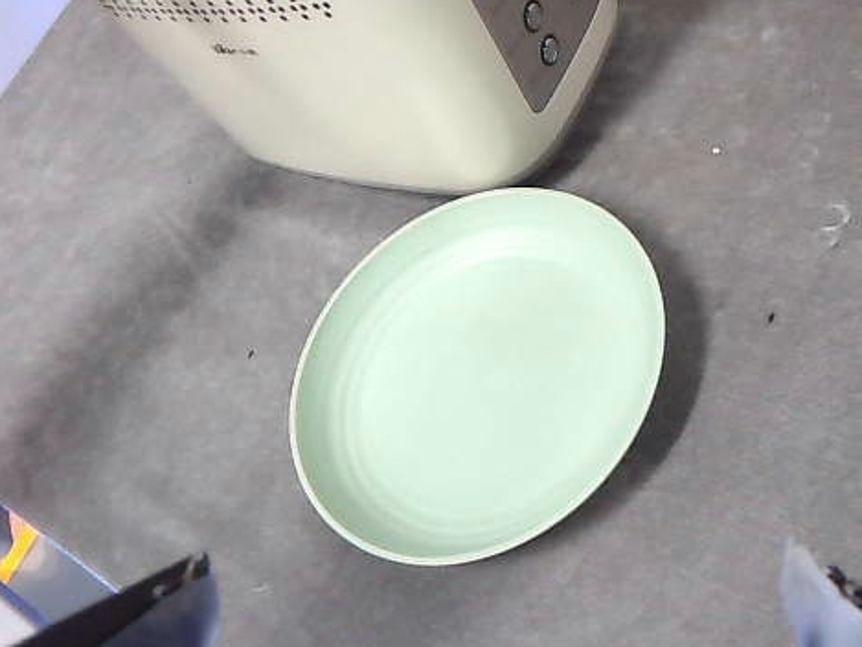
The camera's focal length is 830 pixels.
Prompt: I want to touch the toaster @ [407, 83]. How should I move, in my own frame?
A. 5 centimeters left, 8 centimeters down, 29 centimeters forward
B. 5 centimeters left, 8 centimeters up, 29 centimeters forward
C. 5 centimeters right, 8 centimeters down, 29 centimeters forward
D. 5 centimeters right, 8 centimeters up, 29 centimeters forward
Response: B. 5 centimeters left, 8 centimeters up, 29 centimeters forward

Prompt: How far is the sage-green plate @ [476, 381] beyond where the jaws currently end, along the gripper axis?
A. 28 centimeters
B. 60 centimeters
Response: A. 28 centimeters

Prompt: Determine if the sage-green plate @ [476, 381] is positioned left of the end effector.
A. Yes
B. No
Response: A. Yes

